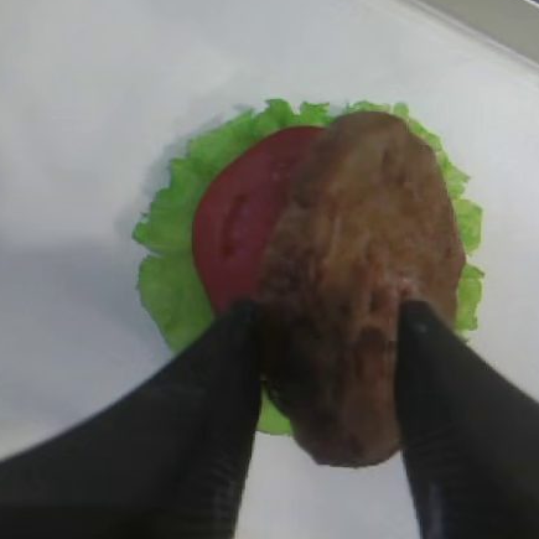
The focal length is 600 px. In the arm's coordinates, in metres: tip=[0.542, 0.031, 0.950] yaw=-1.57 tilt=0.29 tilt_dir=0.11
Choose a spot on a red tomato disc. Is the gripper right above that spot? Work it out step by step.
Red tomato disc: pixel (237, 213)
Spot straight below the gripper: (331, 388)
Offset right in the picture ≈ -0.034 m
Offset up in the picture ≈ 0.028 m
Picture right, in the arm's axes = (cos(yaw), sin(yaw)) = (cos(-1.57), sin(-1.57)) = (0.001, -1.000)
Picture up, in the arm's axes = (-sin(yaw), cos(yaw)) = (1.000, 0.001)
Move = offset right × picture right + offset up × picture up = -0.034 × (0.001, -1.000) + 0.028 × (1.000, 0.001) = (0.028, 0.034) m
New position = tip + move = (0.542, 0.031) + (0.028, 0.034) = (0.570, 0.065) m
Length of the move = √(0.028² + 0.034²) = 0.044 m
Lined up (within 0.02 m)? 0.044 ≥ 0.02, so no
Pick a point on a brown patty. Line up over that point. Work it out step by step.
Brown patty: pixel (363, 242)
Spot straight below the gripper: (331, 388)
Offset right in the picture ≈ 0.006 m
Offset up in the picture ≈ 0.028 m
Picture right, in the arm's axes = (cos(yaw), sin(yaw)) = (cos(-1.57), sin(-1.57)) = (0.001, -1.000)
Picture up, in the arm's axes = (-sin(yaw), cos(yaw)) = (1.000, 0.001)
Move = offset right × picture right + offset up × picture up = 0.006 × (0.001, -1.000) + 0.028 × (1.000, 0.001) = (0.028, -0.006) m
New position = tip + move = (0.542, 0.031) + (0.028, -0.006) = (0.570, 0.025) m
Length of the move = √(0.028² + (-0.006)²) = 0.029 m
Lined up to begin with (within 0.02 m)? 0.029 ≥ 0.02, so no
